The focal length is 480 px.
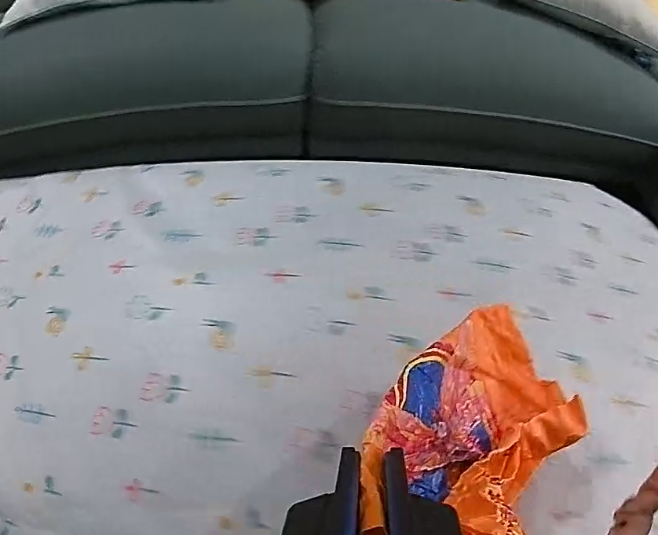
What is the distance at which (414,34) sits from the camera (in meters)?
0.692

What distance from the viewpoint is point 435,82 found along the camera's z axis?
68.5cm

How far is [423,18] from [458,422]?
2.470 feet

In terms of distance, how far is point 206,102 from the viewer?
0.665 meters

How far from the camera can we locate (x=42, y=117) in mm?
628

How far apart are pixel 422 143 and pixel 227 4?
0.398 meters

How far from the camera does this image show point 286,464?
0.196 m

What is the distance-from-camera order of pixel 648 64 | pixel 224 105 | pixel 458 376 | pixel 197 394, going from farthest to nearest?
pixel 648 64, pixel 224 105, pixel 197 394, pixel 458 376

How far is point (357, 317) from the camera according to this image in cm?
25.3

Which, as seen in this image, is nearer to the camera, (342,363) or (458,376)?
(458,376)

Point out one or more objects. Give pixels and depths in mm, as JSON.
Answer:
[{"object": "dark teal sofa", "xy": [290, 76], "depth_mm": 672}, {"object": "orange plastic bag", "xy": [474, 431], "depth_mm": 125}, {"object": "counter", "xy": [56, 375], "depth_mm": 215}]

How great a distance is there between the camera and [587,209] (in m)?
0.343

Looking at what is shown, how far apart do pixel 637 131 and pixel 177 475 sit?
90.6cm

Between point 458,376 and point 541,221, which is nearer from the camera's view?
point 458,376

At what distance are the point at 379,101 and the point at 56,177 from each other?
49.4cm

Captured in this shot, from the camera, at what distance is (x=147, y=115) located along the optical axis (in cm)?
66.1

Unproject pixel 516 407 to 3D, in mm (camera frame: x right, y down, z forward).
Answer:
(57, 42, 136)

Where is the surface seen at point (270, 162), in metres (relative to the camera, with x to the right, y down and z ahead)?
(-0.043, -0.077, 0.344)
